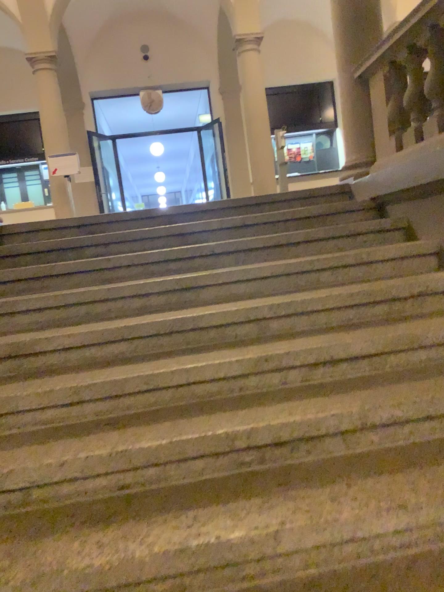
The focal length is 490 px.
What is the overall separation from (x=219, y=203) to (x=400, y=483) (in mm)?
2489

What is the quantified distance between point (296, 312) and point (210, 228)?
111cm

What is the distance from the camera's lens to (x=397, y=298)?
2264 mm

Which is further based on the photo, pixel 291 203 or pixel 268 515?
pixel 291 203

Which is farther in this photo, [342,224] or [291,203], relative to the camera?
[291,203]

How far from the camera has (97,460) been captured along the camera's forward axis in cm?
157

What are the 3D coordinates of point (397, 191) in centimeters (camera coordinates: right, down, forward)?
(106, -58, 294)

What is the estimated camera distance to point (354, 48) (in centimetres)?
395

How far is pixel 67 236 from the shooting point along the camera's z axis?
3244mm

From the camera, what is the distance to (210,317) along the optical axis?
7.52ft

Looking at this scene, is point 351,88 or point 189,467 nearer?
point 189,467

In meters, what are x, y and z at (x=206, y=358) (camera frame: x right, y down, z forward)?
(-0.06, 0.28, 1.97)

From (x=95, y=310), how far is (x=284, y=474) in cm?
127

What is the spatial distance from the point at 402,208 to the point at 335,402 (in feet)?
5.49

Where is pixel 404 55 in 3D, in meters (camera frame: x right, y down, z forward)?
(1.23, -1.57, 3.28)

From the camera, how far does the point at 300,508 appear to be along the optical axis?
4.41 feet

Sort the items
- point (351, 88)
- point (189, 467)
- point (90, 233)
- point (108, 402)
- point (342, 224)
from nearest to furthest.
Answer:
point (189, 467), point (108, 402), point (342, 224), point (90, 233), point (351, 88)

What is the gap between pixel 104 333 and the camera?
2.23 metres

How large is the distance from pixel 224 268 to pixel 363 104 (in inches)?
82.6

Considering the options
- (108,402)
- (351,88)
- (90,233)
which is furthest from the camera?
(351,88)

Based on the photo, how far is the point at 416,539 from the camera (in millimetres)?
1350

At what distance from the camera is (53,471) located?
1.56 m

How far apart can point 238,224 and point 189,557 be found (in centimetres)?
225
